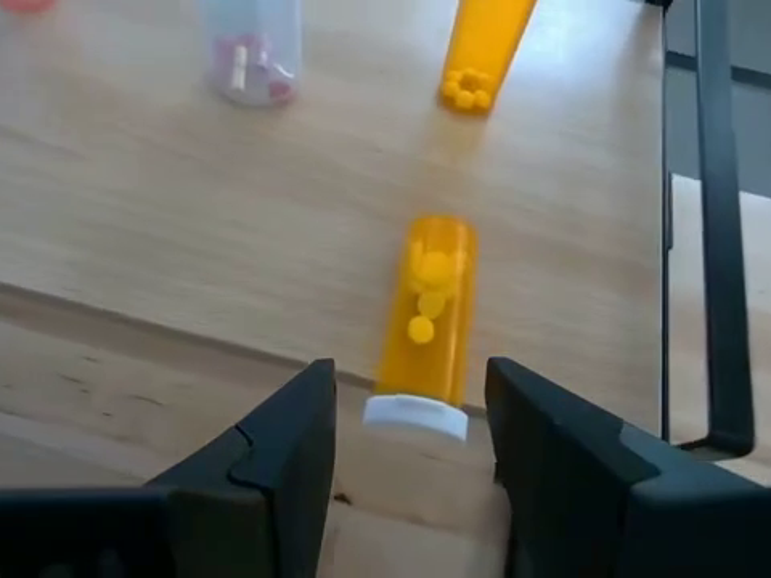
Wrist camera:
how should the end effector move to reach the upright orange bottle, relative to itself
Roughly is fine. Spell it out.
Right: twenty-eight millimetres / up: sixty-eight millimetres / forward: ninety-three millimetres
